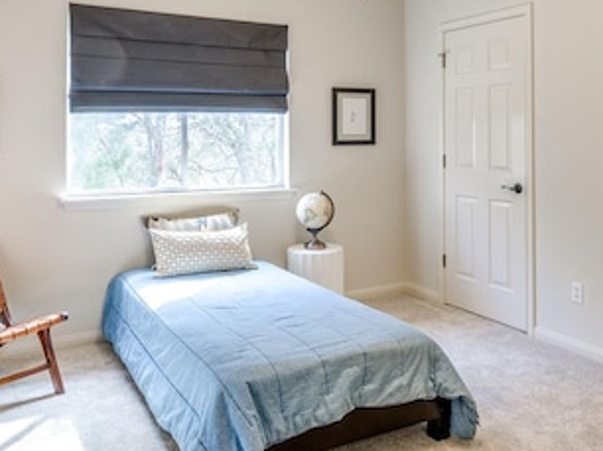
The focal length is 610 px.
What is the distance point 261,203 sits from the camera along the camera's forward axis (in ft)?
14.1

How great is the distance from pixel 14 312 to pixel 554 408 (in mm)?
2920

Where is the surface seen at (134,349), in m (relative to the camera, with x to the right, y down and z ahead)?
(-0.82, 0.59, 3.21)

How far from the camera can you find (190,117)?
13.4ft

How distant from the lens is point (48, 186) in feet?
12.0

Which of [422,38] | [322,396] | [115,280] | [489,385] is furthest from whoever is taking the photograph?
[422,38]

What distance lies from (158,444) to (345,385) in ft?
2.72

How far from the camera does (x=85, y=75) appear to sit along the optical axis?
363cm

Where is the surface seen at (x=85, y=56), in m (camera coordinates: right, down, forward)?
(-1.30, -1.03, 3.61)

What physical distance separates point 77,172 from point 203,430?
2.11 metres

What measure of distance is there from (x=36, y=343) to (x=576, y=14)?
3.64m

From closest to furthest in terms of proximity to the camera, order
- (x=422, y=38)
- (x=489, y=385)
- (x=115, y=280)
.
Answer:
1. (x=489, y=385)
2. (x=115, y=280)
3. (x=422, y=38)

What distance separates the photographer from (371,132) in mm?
4660

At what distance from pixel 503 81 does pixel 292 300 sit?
199 centimetres

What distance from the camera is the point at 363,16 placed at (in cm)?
451

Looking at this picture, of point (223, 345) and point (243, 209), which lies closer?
point (223, 345)

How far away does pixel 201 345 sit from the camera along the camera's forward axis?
2.60 meters

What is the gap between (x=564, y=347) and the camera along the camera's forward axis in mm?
3650

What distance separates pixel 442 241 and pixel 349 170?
859mm

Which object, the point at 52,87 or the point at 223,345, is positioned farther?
the point at 52,87

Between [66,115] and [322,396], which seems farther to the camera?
[66,115]

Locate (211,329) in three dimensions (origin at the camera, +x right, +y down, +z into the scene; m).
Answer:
(-0.38, 0.43, 2.74)

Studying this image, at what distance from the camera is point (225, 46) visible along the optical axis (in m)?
4.01
